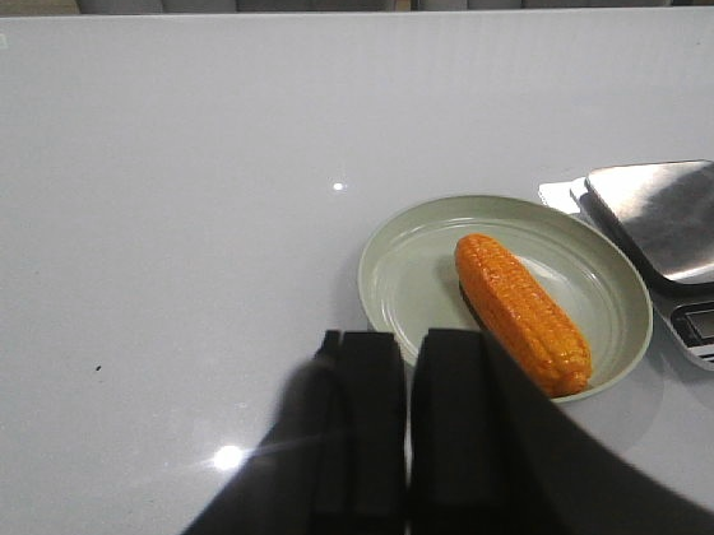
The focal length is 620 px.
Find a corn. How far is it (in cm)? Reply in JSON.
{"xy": [533, 329], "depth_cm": 37.1}
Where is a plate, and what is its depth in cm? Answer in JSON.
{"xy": [406, 274], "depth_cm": 44.8}
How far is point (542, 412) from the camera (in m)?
0.09
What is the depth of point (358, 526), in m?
0.07
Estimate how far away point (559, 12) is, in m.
0.92
